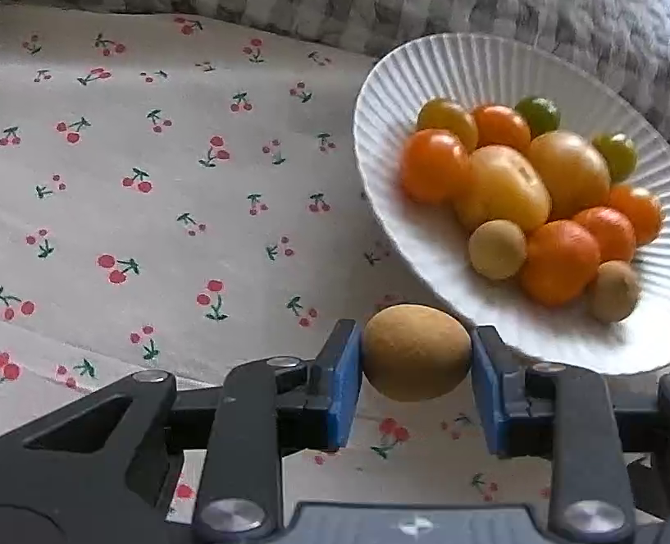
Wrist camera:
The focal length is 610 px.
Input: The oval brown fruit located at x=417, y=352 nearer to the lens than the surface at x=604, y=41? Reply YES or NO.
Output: YES
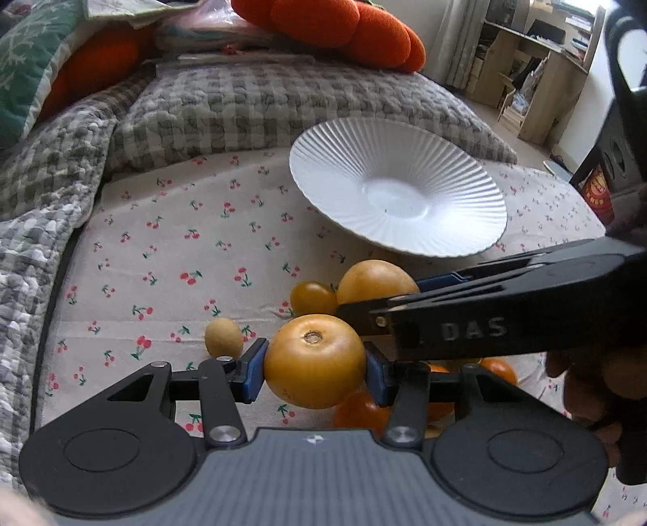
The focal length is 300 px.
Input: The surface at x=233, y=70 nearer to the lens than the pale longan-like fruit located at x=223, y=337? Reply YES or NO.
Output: NO
